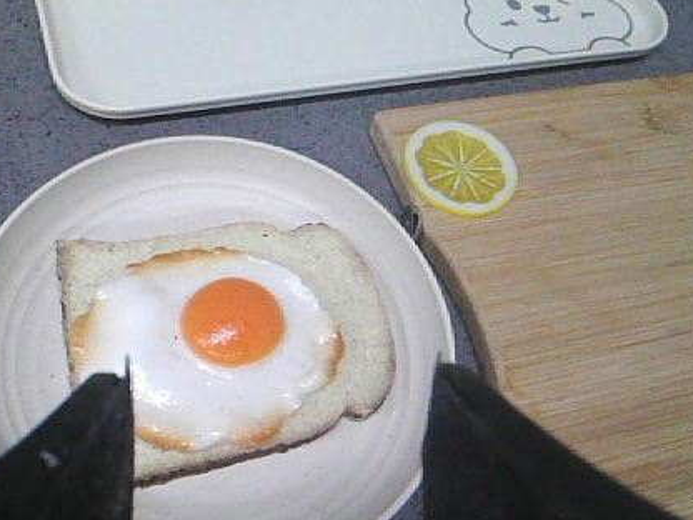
The lemon slice @ (458, 165) and the plate @ (269, 517) sit about 19.6 cm from each other.
The breadth of the lemon slice @ (458, 165) is about 5.9 cm.
Of the plate @ (269, 517) and the lemon slice @ (458, 165), the one sitting further away is the lemon slice.
